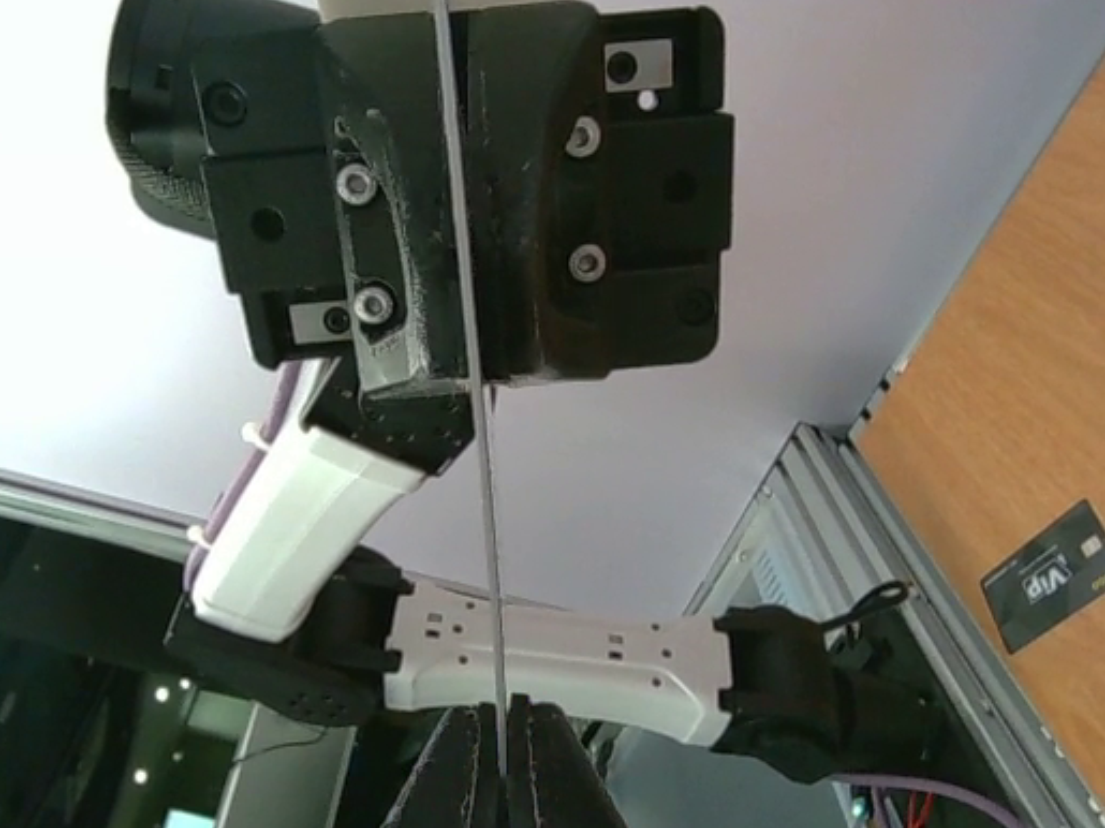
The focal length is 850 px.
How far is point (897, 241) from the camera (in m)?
0.676
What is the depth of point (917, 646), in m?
0.546
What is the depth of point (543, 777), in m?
0.073
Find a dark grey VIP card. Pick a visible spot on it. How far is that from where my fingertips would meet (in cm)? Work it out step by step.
Where the fingertips would meet: pixel (503, 743), depth ≈ 9.5 cm
Dark grey VIP card: pixel (1069, 563), depth ≈ 46.0 cm
Ahead = object depth − fingertip depth = 46.0 − 9.5 = 36.5 cm
Right of the fingertips ≈ 31.4 cm
Down from the fingertips ≈ 3.2 cm
Distance = √(ahead² + right² + down²) = √(36.5² + 31.4² + 3.2²) = 48.3 cm
